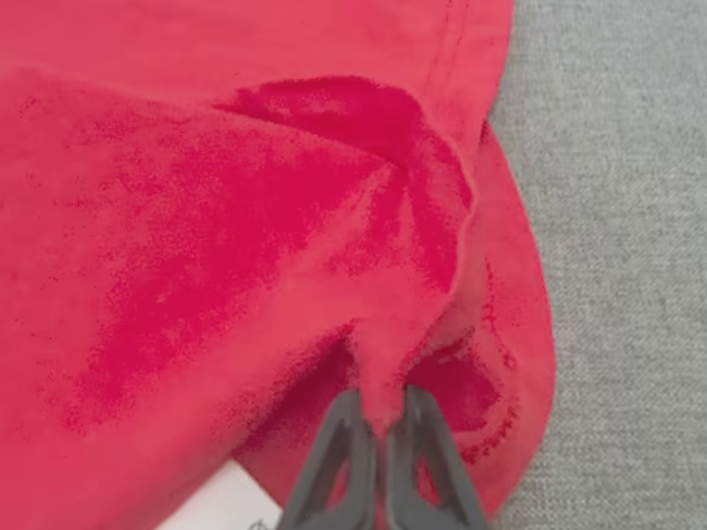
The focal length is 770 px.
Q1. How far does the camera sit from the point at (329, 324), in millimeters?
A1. approx. 133 millimeters

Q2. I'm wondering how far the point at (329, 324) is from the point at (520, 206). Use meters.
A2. approx. 0.060 meters

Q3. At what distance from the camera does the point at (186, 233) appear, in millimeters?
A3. approx. 149 millimeters

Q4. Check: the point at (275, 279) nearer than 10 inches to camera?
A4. yes

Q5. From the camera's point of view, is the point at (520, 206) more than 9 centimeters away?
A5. yes

